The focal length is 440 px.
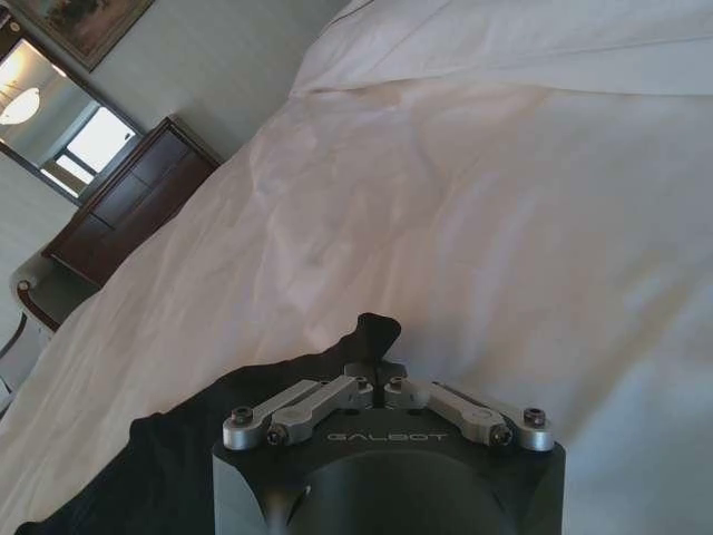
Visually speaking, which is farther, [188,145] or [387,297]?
[188,145]

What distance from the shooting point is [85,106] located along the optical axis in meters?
2.827

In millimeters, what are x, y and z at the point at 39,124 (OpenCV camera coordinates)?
(-2004, -951, 2792)

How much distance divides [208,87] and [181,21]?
0.418 meters

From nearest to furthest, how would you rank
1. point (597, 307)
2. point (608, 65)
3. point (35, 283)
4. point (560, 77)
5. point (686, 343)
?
point (686, 343), point (597, 307), point (608, 65), point (560, 77), point (35, 283)

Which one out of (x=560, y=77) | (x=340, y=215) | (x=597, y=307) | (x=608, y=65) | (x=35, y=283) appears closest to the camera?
(x=597, y=307)

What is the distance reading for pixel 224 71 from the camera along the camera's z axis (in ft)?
9.821

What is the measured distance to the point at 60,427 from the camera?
0.610 metres

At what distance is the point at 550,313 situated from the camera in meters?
0.191

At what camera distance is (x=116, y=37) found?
2744mm

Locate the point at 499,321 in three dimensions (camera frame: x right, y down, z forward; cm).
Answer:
(7.1, 2.4, 20.8)

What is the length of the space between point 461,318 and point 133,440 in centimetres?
33.2

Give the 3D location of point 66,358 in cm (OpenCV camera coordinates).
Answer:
(-70.1, 21.5, 107.1)

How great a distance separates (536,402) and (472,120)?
300 mm

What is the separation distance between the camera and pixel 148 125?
117.52 inches

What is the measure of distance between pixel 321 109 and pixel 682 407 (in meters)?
0.727

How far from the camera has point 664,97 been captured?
23.1cm

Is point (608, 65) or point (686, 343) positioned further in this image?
point (608, 65)

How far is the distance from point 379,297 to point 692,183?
174 millimetres

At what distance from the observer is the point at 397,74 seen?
1.847ft

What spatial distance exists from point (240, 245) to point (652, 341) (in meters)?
0.498

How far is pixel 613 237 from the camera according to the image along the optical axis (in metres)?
0.194

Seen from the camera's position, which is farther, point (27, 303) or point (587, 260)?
point (27, 303)
